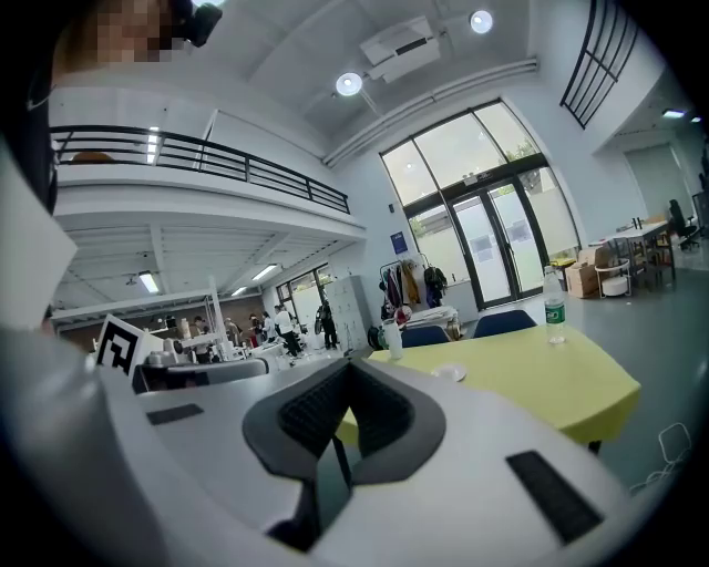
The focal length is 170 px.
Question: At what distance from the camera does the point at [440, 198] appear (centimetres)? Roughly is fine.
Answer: around 330 cm

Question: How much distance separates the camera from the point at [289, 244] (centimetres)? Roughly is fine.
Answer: around 380 cm

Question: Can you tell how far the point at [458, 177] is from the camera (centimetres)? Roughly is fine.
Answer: around 302 cm

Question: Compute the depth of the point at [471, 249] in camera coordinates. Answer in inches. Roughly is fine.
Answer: around 122 in

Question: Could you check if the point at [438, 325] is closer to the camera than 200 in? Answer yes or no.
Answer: yes

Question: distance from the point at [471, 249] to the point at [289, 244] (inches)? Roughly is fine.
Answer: around 161 in

